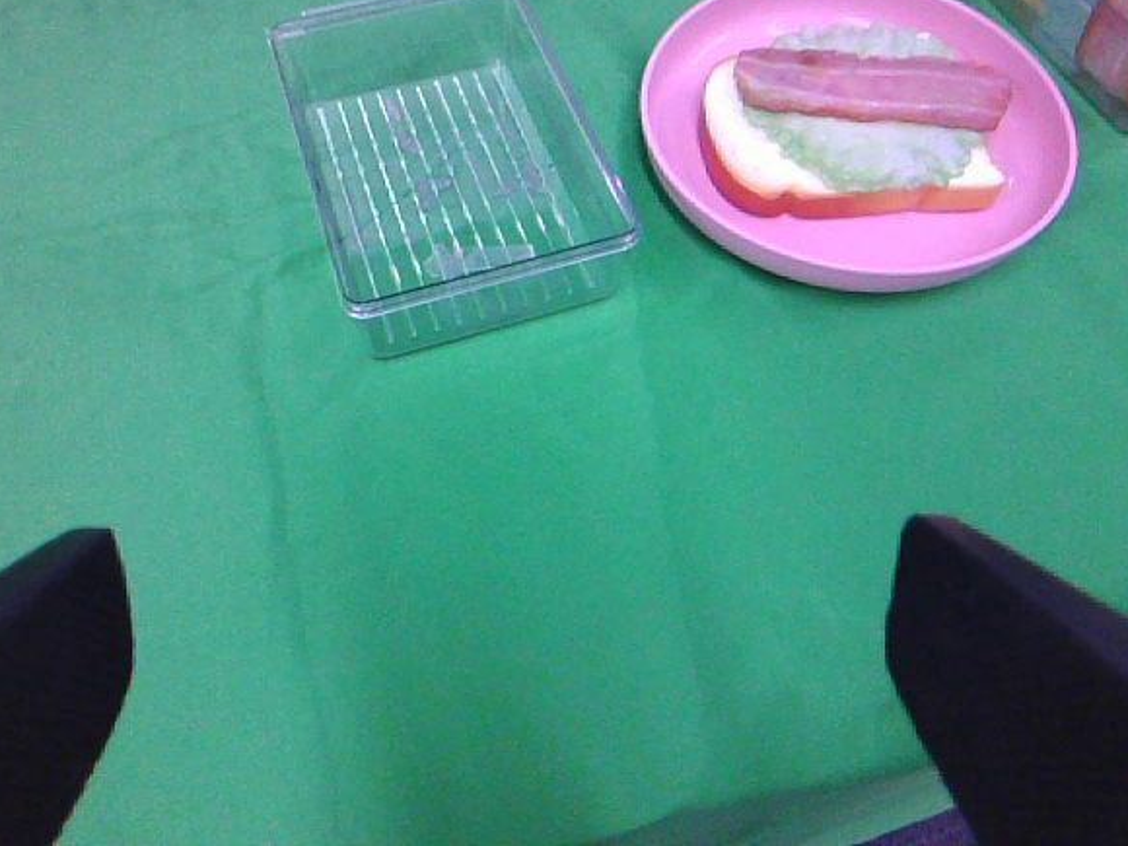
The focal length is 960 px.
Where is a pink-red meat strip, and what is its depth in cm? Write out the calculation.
Location: (924, 88)
Edges: (735, 75), (1010, 97)
Span in the image = √((1010 − 735)² + (97 − 75)²) = 276 px
True span ≈ 13.5 cm
Distance from the camera = focal length × true span ÷ span in the image = 960 × 13.5 ÷ 276 = 47.0 cm
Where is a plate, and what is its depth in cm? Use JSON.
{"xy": [907, 251], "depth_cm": 46.2}
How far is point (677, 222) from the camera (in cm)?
48.2
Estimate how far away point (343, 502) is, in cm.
40.1
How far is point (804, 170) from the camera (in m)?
0.468
